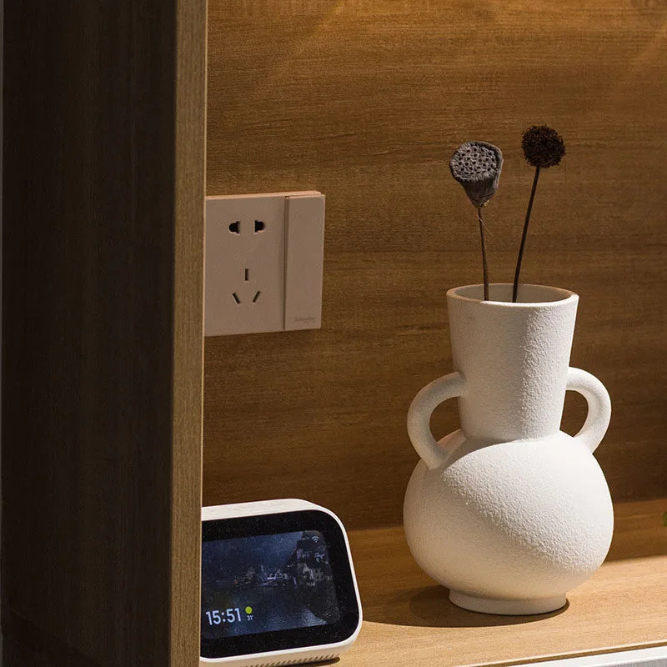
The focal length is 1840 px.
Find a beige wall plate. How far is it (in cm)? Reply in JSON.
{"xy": [263, 262], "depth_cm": 115.5}
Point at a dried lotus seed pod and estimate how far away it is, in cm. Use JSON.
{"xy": [477, 169], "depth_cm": 103.8}
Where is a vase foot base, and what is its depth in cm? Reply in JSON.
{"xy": [507, 604], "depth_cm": 105.9}
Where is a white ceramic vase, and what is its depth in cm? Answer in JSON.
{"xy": [509, 459], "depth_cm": 103.7}
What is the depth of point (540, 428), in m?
1.051
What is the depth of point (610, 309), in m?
1.259
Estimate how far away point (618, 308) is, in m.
1.261
